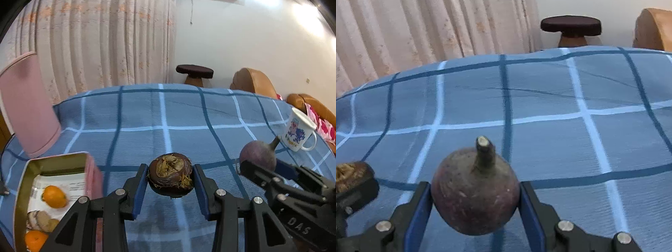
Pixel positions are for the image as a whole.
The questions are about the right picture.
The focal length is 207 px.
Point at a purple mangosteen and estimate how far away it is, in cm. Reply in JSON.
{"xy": [475, 197], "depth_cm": 9.4}
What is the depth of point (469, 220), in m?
0.096
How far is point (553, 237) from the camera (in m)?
0.070
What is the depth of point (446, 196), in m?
0.098
